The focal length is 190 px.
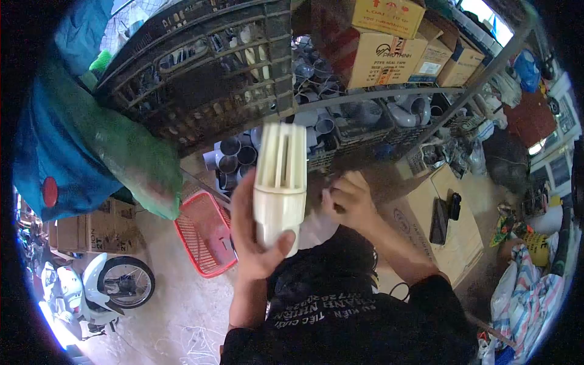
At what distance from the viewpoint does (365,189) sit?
30.6 cm

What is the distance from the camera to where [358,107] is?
1111 millimetres

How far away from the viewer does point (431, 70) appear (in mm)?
433

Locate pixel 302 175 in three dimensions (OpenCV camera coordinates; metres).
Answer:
(0.002, -0.008, 0.215)

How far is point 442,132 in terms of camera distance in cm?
107.0

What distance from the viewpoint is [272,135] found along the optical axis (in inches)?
7.88

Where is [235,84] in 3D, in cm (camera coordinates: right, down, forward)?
(-11.6, -17.3, 28.5)

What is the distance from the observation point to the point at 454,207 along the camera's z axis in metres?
0.557

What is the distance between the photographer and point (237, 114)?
1.183ft

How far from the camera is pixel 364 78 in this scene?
43.1cm

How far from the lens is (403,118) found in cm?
95.6

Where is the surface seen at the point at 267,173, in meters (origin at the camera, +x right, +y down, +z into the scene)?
(-0.037, -0.009, 0.204)
